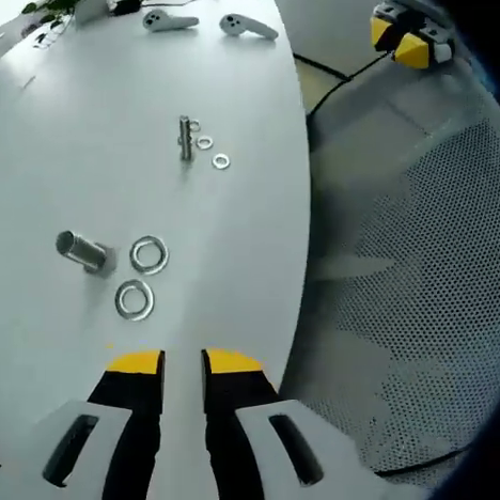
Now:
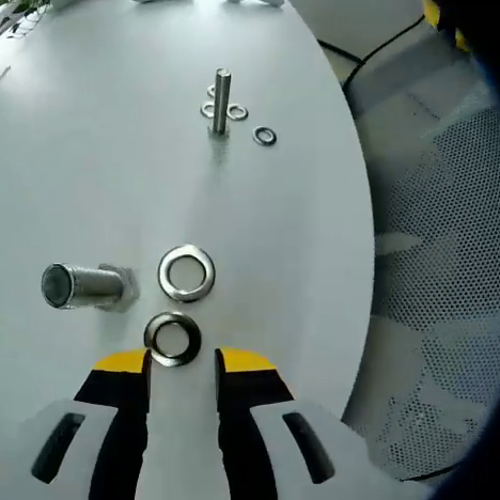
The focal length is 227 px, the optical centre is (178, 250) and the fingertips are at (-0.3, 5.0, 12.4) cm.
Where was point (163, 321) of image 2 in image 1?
[130, 287]
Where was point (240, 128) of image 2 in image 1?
[205, 156]
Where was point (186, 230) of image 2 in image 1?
[153, 226]
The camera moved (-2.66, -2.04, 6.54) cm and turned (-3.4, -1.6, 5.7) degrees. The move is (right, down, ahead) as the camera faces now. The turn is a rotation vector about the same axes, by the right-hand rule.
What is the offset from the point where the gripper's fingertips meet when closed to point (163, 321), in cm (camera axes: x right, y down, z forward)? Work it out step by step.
Match in image 1: (130, 287)
Lens distortion: small
With the camera's turn undone = (130, 287) rotated by (3.4, 1.6, -5.7) degrees = (140, 277)
Shift in y = 277 − 321 = -44 px
Pixels from centre = 277 − 250 = 27 px
Depth = (focal length × move down − pixels from centre × move ahead) / shift = (227 × (-2.04) − 27 × 6.54) / (-44) = (-463.08 − 176.58) / (-44) = -639.66 / (-44) = 14.5 cm
Right of the camera ≈ -1.0 cm
Down from the camera ≈ 4.7 cm
Offset = (right, down, depth) − fingertips = (-1.0, 4.7, 14.5) − (-0.3, 5.0, 12.4) = (-0.7, -0.3, 2.1) cm
Between the fingers? no
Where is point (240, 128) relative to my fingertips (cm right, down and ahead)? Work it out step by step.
Match in image 1: (205, 156)
Lens distortion: too large to triangulate
Depth by eye ≈ 16.4 cm
Right of the camera ≈ 5.1 cm
Down from the camera ≈ -10.1 cm
Offset = (right, down, depth) − fingertips = (5.1, -10.1, 16.4) − (-0.3, 5.0, 12.4) = (5.4, -15.1, 4.0) cm
Between the fingers? no
